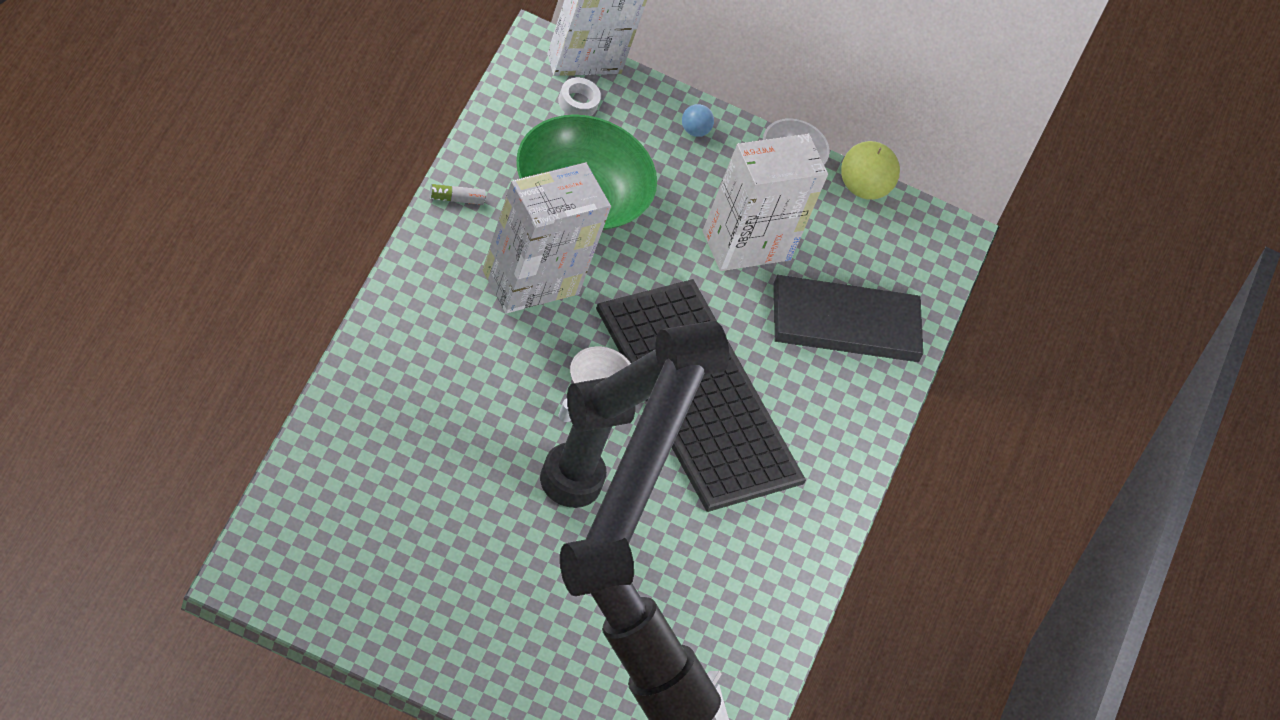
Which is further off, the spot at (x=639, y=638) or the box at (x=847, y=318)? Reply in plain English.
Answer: I'd go with the box at (x=847, y=318).
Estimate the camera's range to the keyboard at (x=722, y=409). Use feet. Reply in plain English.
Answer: That's 14.3 feet.
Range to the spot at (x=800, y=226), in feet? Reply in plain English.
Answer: It's roughly 14.7 feet from the lens.
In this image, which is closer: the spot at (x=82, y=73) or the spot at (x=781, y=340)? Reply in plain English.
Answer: That would be the spot at (x=781, y=340).
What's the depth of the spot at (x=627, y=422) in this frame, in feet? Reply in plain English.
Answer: It's roughly 13.6 feet from the lens.
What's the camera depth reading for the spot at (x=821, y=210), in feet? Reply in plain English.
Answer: Roughly 15.1 feet.
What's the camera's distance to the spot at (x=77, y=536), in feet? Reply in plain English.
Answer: I'd estimate 16.4 feet.
